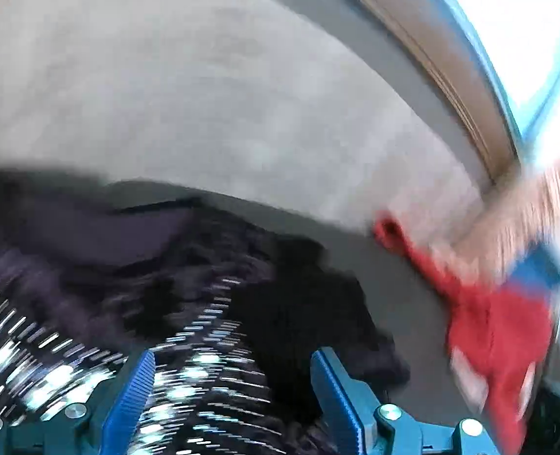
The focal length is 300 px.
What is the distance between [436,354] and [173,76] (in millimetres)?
499

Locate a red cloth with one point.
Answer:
(493, 320)

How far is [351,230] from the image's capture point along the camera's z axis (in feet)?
1.737

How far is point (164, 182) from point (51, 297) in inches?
8.05

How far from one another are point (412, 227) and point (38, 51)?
69.3cm

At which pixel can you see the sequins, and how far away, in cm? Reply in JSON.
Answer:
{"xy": [160, 398], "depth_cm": 14.9}

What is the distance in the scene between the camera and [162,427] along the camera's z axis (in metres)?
0.136

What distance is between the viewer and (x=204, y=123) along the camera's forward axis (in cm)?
30.9

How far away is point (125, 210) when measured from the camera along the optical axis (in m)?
0.259

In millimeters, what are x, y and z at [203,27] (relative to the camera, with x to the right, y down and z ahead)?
(-62, -193, 234)

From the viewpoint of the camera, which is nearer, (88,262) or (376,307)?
(88,262)

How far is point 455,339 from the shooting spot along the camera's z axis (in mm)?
444

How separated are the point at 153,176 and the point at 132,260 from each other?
0.137 m

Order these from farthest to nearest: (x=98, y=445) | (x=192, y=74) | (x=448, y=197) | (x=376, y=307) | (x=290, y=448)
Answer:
(x=448, y=197) > (x=376, y=307) > (x=192, y=74) > (x=290, y=448) > (x=98, y=445)

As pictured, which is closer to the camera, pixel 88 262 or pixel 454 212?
pixel 88 262

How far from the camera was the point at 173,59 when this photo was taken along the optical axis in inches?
9.62

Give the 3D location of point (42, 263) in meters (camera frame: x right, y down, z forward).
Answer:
(-0.168, 0.020, 0.166)

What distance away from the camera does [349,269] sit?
414 millimetres

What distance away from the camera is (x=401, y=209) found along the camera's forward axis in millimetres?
568
